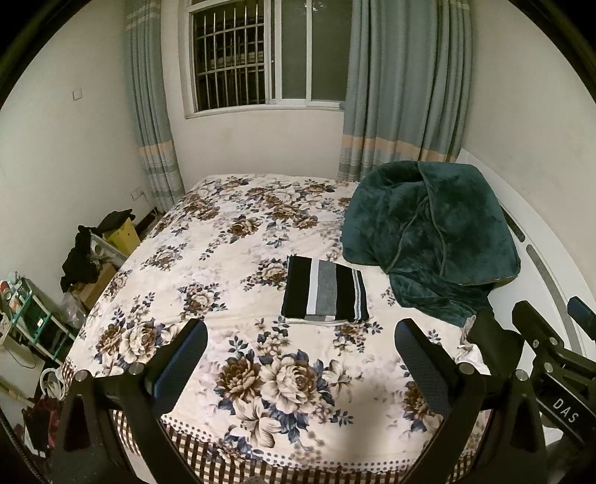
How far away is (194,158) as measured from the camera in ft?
6.808

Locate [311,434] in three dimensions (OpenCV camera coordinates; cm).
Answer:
(3.1, 53.8, 53.1)

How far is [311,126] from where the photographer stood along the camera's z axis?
5.481 feet

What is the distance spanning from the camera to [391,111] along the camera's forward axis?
4.451 ft

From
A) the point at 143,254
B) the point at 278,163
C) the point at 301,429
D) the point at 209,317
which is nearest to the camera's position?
the point at 301,429

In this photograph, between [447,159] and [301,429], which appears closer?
[301,429]

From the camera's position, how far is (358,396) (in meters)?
0.625

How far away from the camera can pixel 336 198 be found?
1439 millimetres

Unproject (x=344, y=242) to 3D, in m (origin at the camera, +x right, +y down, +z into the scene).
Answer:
(0.203, -0.047, 1.070)

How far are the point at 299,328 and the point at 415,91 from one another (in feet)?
5.608

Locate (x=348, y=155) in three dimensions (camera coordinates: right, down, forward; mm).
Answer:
(362, -746, 1641)

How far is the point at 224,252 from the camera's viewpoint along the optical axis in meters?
1.062

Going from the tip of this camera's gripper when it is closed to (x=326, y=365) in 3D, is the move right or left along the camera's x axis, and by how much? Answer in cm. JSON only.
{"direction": "right", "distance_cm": 8.7}

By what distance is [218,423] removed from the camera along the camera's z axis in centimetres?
51.4

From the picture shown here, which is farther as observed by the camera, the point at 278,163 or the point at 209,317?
the point at 278,163

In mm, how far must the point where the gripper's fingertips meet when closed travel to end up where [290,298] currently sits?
699

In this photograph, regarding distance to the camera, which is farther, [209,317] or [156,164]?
[156,164]

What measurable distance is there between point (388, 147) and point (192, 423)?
1.934 metres

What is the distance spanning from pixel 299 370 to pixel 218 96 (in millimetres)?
2379

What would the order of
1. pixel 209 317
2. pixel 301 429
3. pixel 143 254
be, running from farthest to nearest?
pixel 143 254, pixel 209 317, pixel 301 429

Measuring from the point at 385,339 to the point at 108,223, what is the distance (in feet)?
7.446

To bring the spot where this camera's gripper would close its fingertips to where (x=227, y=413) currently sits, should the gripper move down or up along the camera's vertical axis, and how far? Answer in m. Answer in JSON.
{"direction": "down", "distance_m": 0.446}

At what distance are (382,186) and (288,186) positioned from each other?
0.684 metres

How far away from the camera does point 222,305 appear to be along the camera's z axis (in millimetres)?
832

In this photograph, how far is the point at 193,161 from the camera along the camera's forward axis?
6.882 ft

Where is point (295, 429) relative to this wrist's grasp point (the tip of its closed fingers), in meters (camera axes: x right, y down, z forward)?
(-0.015, 0.490, 0.411)

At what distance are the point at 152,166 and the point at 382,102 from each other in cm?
229.4
